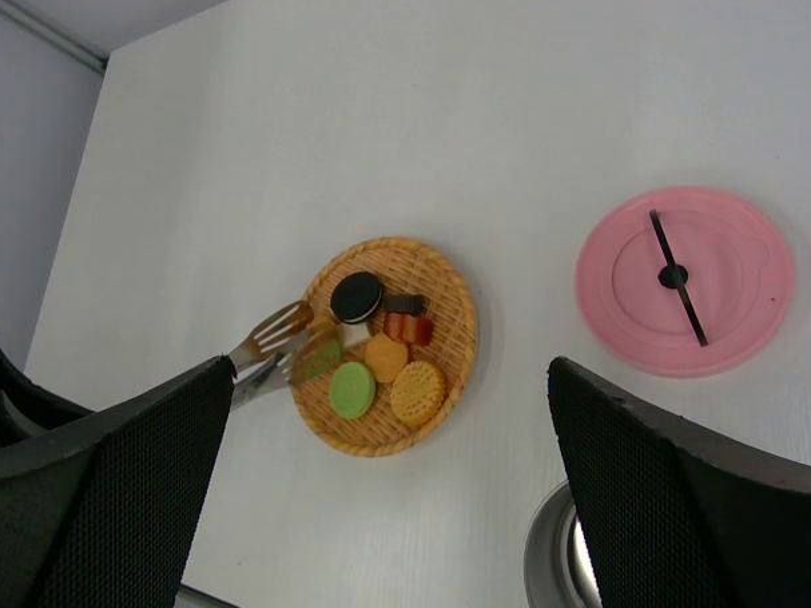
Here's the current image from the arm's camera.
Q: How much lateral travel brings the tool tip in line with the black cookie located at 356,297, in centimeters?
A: 3.1 centimeters to the left
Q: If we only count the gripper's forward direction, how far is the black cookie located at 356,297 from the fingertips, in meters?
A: around 0.193 meters
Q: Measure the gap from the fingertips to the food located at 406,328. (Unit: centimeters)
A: around 25.0 centimeters
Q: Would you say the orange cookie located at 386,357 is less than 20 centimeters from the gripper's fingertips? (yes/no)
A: no
